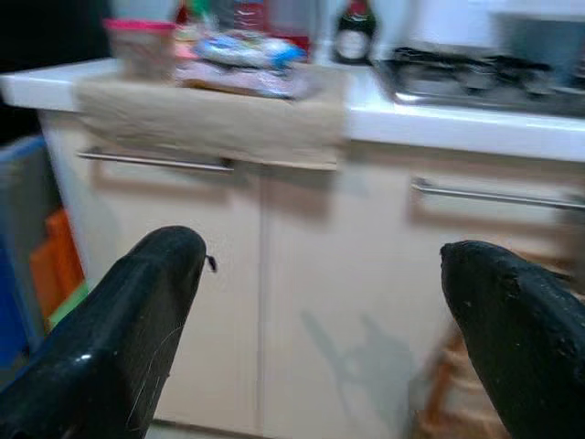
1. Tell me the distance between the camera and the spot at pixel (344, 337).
Approx. 598 millimeters
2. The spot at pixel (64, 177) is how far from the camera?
Approx. 524 millimeters
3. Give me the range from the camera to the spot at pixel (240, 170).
Approx. 481 millimeters
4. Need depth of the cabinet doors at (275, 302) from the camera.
Approx. 584 millimeters
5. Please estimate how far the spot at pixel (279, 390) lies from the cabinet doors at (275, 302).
Approx. 219 millimeters
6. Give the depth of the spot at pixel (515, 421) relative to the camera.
Approx. 72 millimeters
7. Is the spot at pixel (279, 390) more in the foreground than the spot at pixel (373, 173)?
No
